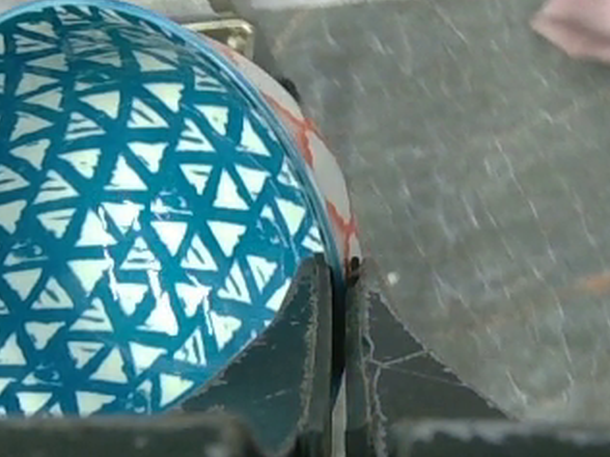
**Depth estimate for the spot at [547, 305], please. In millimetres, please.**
316

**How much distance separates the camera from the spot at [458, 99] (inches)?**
14.4

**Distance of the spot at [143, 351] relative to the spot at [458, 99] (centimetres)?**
22.9

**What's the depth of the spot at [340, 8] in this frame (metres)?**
0.406

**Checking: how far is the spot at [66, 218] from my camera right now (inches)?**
7.5

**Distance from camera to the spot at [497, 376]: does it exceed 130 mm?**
yes

